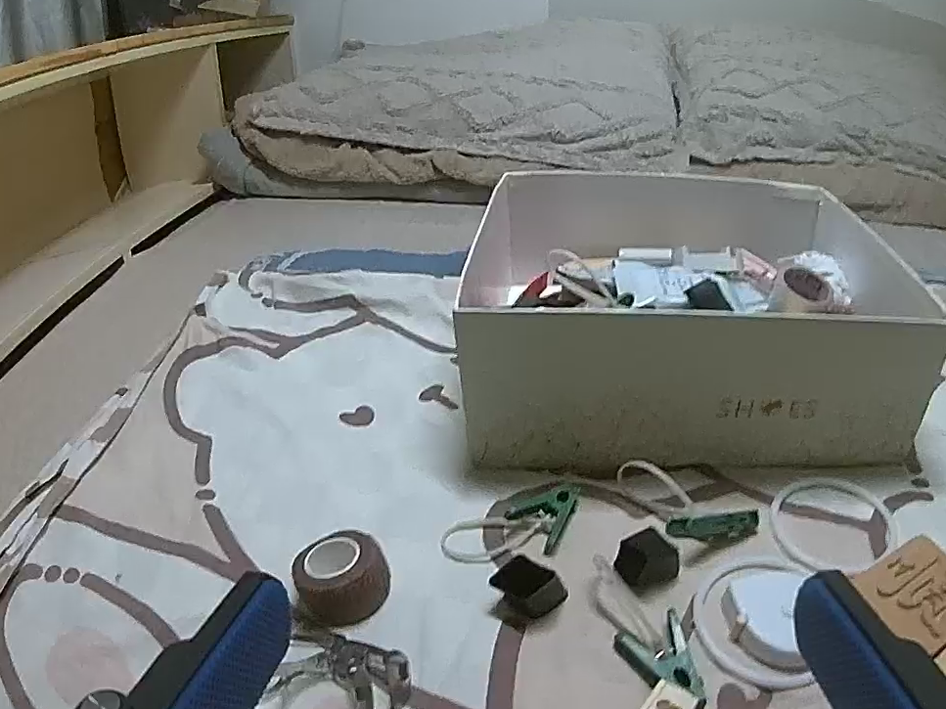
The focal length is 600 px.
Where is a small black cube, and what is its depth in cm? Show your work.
Location: (644, 558)
Edges: (618, 574), (674, 546)
Size in the image = √((674 − 618)² + (574 − 546)²) = 63 px
Actual size ≈ 3.1 cm
Depth = focal length × actual size / size in the image = 600 × 3.1 / 63 = 29.5 cm
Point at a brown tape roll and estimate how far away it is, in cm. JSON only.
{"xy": [339, 572], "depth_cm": 26.5}
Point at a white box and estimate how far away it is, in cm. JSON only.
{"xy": [584, 391], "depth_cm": 33.9}
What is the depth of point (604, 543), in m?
0.32
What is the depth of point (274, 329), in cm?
48.2
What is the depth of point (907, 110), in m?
0.84
